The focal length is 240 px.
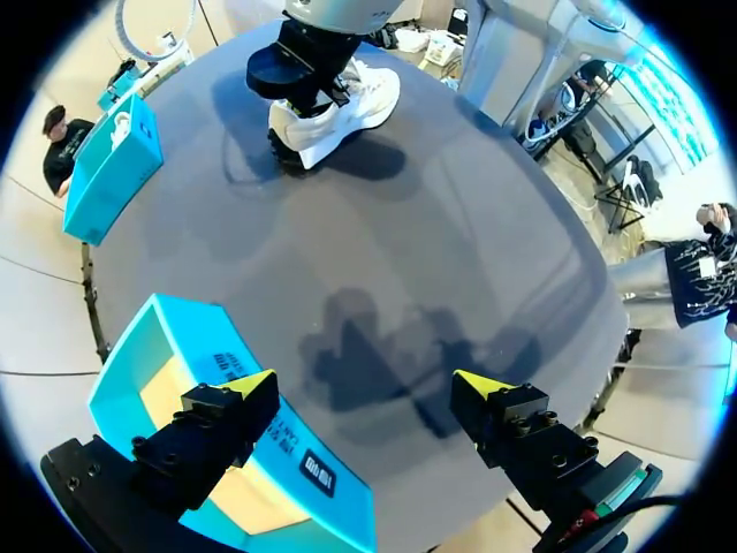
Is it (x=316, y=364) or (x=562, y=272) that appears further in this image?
(x=562, y=272)

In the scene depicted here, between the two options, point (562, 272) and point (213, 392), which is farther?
point (562, 272)

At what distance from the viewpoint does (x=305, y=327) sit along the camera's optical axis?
317mm

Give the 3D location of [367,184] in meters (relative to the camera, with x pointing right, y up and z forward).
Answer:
(0.002, 0.151, 0.357)

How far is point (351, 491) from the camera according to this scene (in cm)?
23.0

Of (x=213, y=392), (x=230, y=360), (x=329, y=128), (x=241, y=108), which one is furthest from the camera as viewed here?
(x=241, y=108)

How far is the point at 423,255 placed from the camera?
1.111ft

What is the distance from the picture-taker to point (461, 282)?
0.333 metres

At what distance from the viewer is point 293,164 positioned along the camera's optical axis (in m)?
0.356

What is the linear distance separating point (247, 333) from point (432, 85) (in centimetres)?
62.6

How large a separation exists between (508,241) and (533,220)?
0.085 m

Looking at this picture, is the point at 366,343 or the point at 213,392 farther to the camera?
the point at 366,343

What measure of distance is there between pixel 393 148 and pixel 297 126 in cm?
16.9

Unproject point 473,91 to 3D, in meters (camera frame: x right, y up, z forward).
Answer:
(0.377, 0.669, 0.596)

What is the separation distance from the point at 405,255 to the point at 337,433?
0.271 meters

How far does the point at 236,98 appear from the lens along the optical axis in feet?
1.320

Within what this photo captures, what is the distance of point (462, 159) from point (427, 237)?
178mm

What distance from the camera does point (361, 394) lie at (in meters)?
0.303

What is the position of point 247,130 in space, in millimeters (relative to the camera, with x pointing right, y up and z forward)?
(-241, 306, 379)

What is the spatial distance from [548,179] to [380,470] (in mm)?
626

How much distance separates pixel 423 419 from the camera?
0.975 ft

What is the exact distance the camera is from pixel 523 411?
0.205 ft

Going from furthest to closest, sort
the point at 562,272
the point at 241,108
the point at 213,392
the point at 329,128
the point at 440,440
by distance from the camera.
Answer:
the point at 241,108, the point at 562,272, the point at 329,128, the point at 440,440, the point at 213,392
